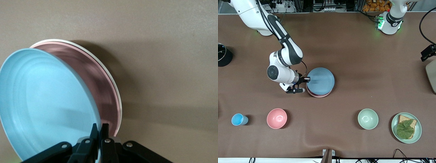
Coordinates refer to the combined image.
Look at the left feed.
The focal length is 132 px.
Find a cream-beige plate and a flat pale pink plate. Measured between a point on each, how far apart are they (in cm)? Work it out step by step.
Cream-beige plate: at (115, 89), depth: about 16.9 cm
Flat pale pink plate: at (104, 91), depth: about 17.9 cm
Offset in the image plane: about 1.6 cm
Depth offset = 17.9 - 16.9 = 1.0 cm
Straight-line distance = sqrt(offset in the image plane^2 + depth offset^2) = sqrt(1.6^2 + 1.0^2) = 1.9 cm
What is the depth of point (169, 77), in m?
0.172
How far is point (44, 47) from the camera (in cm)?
17.1
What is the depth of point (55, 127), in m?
0.191
